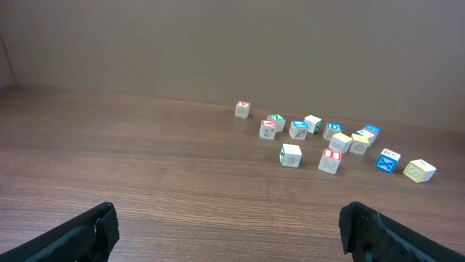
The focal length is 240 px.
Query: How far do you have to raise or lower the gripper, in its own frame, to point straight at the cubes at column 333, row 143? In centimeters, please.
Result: Move the gripper 16.3 cm down.
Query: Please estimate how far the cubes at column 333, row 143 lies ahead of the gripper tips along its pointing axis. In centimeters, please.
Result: 35.6 cm from the fingertips.
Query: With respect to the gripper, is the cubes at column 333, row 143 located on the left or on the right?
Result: For the cubes at column 333, row 143, it's right.
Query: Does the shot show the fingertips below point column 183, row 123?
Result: Yes.
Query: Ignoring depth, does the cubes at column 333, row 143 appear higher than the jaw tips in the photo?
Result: Yes.
